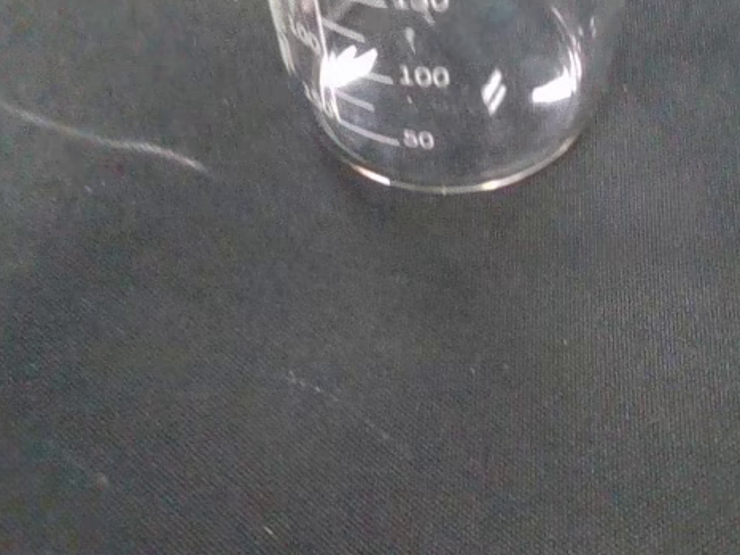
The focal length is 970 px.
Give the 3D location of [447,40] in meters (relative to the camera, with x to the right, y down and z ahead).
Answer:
(0.012, -0.037, 0.152)

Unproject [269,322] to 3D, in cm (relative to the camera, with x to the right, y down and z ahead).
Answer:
(-1.8, 0.8, 17.6)

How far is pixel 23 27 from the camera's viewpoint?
0.698ft

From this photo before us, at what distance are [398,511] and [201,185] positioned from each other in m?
0.075

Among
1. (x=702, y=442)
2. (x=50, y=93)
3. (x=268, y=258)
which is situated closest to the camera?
(x=702, y=442)

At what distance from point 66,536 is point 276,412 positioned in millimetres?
39

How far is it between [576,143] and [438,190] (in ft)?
0.094

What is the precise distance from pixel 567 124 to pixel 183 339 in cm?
8.2

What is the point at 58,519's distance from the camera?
163 mm

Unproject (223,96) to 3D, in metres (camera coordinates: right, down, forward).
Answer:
(-0.030, -0.037, 0.200)

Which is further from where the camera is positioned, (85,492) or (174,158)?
(174,158)

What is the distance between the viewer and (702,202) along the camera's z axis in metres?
0.179

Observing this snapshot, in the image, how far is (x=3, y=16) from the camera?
8.45 inches

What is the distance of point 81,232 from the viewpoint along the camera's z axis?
18.8 centimetres

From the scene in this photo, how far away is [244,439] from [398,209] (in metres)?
0.052

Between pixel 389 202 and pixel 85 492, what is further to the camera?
pixel 389 202

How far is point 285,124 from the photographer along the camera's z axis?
0.195 meters

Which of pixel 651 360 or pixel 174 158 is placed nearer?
pixel 651 360

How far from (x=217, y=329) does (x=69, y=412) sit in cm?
2.9

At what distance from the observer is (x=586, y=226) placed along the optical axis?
7.04 inches

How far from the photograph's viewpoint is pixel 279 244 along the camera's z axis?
7.20 inches

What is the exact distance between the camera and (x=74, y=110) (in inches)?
7.93

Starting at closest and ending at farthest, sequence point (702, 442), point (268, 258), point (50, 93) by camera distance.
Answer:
point (702, 442)
point (268, 258)
point (50, 93)
